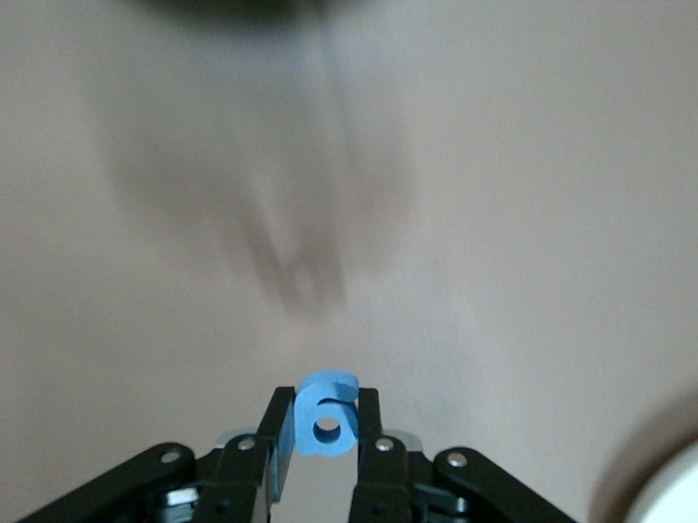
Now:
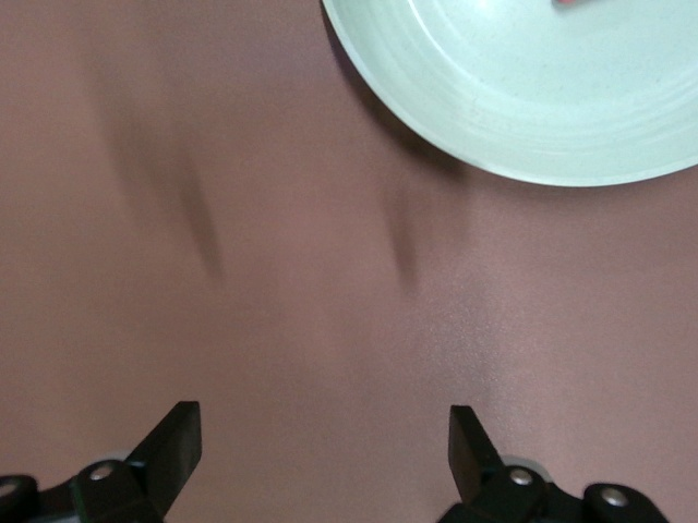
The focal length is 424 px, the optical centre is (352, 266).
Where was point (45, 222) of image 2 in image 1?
out of view
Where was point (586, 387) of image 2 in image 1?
[335, 250]
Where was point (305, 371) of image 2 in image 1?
[47, 253]
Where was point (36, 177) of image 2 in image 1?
out of view
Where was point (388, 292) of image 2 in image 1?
[117, 154]
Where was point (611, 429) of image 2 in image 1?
[369, 297]
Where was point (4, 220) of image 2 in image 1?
out of view
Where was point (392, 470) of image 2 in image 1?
[160, 364]
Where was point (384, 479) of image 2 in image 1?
[154, 377]
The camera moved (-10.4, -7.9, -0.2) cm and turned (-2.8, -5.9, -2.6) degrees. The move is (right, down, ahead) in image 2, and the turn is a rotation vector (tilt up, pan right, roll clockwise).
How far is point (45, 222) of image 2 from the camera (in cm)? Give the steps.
In image 1: out of view, so can't triangulate
Depth ~ 21.2 cm
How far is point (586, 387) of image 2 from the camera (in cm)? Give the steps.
In image 1: (335, 250)
Lens distortion: small
Corrected for the turn = (335, 250) rotated by (2.8, 5.9, 2.6) degrees = (380, 229)
Shift in x = 380 - 586 = -206 px
Pixels from centre = 380 - 352 = 28 px
Depth = (focal length * move right - pixels from centre * move ahead) / shift = (424 * (-10.4) - 28 * (-0.2)) / (-206) = (-4409.6 - (-5.6)) / (-206) = -4404 / (-206) = 21.4 cm
